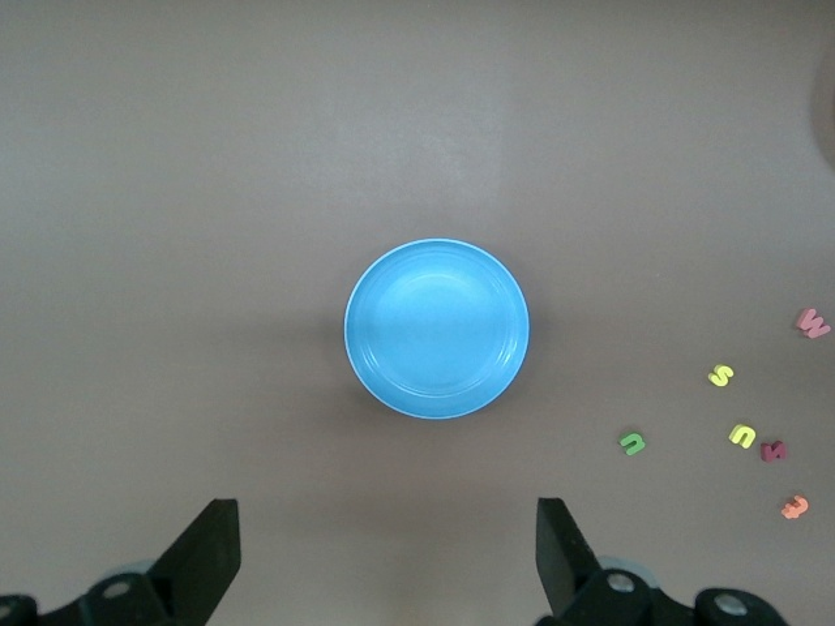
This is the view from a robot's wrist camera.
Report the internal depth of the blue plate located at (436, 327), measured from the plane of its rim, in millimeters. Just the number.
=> 19
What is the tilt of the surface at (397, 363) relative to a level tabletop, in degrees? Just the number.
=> 4
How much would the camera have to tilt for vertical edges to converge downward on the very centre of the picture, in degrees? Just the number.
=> 10
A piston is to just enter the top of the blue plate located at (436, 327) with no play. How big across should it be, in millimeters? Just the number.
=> 185
